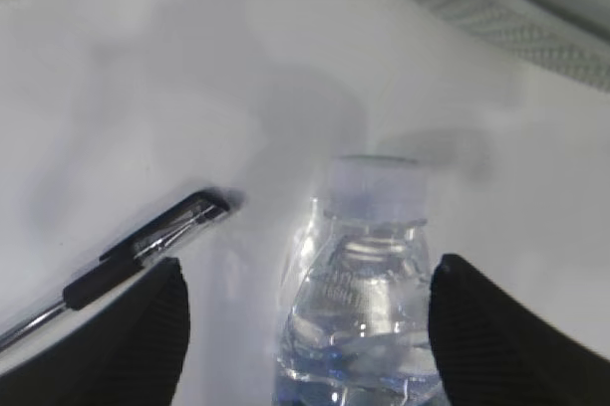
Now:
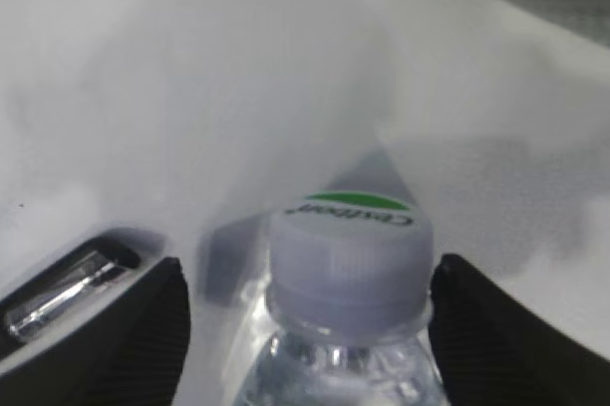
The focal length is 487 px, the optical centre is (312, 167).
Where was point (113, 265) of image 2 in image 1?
[214, 206]
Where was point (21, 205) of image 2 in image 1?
[147, 168]
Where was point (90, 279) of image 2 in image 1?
[196, 218]
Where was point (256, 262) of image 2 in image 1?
[309, 210]
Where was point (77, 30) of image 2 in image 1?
[199, 51]
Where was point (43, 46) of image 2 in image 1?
[175, 61]
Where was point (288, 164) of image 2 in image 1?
[333, 141]
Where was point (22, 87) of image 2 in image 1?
[159, 87]
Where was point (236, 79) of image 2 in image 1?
[300, 84]
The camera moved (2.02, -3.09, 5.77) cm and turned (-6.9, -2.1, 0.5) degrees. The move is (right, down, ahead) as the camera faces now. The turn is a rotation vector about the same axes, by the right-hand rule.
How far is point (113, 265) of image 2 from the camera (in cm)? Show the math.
In image 1: (214, 206)
Lens distortion: small
With the camera's turn undone = (214, 206) rotated by (6.9, 2.1, -0.5) degrees = (233, 148)
Shift in x = 233 - 113 = 120 px
Pixels from centre = 233 - 312 = -79 px
Depth = (focal length · move right - pixels from centre · move ahead) / shift = (487 · 2.02 - (-79) · 5.77) / 120 = (983.74 - (-455.83)) / 120 = 1439.57 / 120 = 12.0 cm
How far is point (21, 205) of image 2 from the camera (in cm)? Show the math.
In image 1: (147, 168)
Lens distortion: small
With the camera's turn undone = (147, 168) rotated by (6.9, 2.1, -0.5) degrees = (165, 111)
Shift in x = 165 - 21 = 144 px
Pixels from centre = 165 - 312 = -147 px
Depth = (focal length · move right - pixels from centre · move ahead) / shift = (487 · 2.02 - (-147) · 5.77) / 144 = (983.74 - (-848.19)) / 144 = 1831.93 / 144 = 12.7 cm
